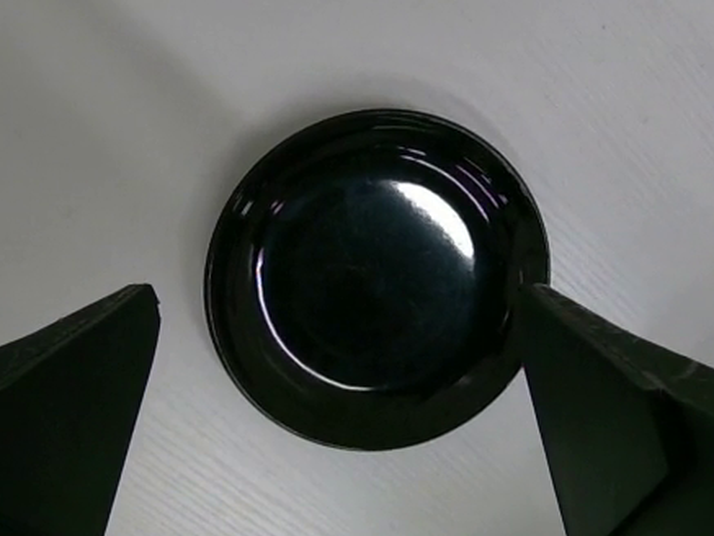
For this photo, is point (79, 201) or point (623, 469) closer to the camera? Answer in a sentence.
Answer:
Of point (79, 201) and point (623, 469), the shallower in depth is point (623, 469).
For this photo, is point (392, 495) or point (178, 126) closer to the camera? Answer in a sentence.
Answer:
Of point (392, 495) and point (178, 126), the shallower in depth is point (178, 126).
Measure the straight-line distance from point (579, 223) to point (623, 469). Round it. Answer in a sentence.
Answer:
The vector from point (579, 223) to point (623, 469) has a length of 0.23 m.
